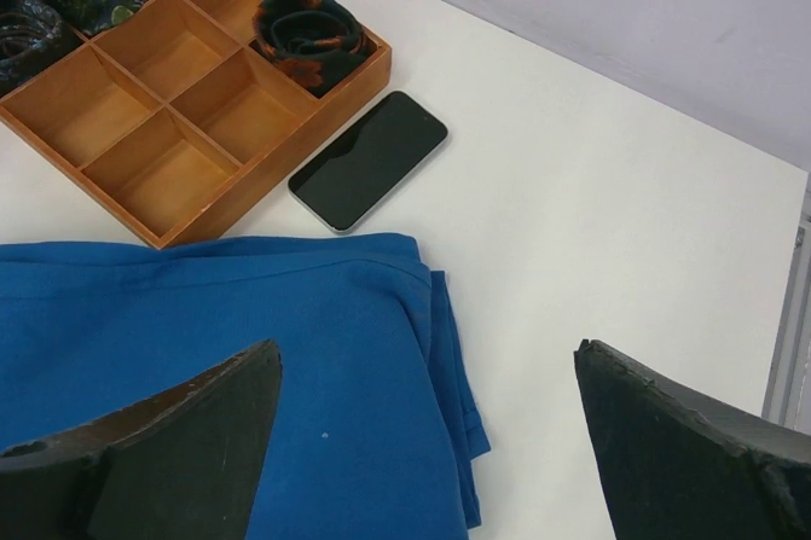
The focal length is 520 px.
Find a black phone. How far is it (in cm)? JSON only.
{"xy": [352, 174], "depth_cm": 45.8}
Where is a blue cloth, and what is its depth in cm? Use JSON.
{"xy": [75, 325], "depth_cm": 35.4}
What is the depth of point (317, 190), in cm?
44.9
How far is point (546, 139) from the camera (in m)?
0.508
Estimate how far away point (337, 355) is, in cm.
36.9
